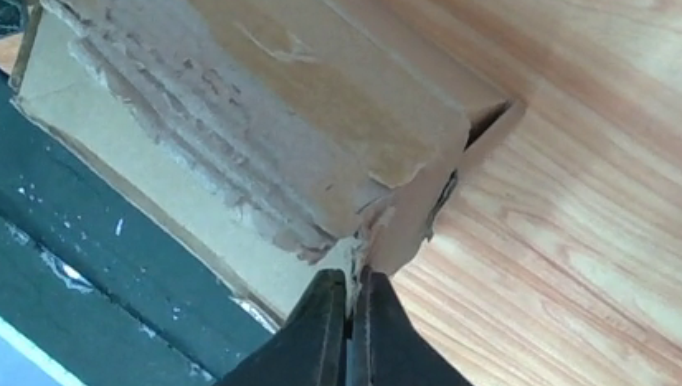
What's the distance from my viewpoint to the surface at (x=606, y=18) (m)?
0.223 m
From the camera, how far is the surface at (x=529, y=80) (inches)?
9.3 in
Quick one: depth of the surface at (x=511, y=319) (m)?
0.262 m
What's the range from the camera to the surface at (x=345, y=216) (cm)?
11.5 cm
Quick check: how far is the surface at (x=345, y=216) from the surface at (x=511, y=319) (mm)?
165 mm
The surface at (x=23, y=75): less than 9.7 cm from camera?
no
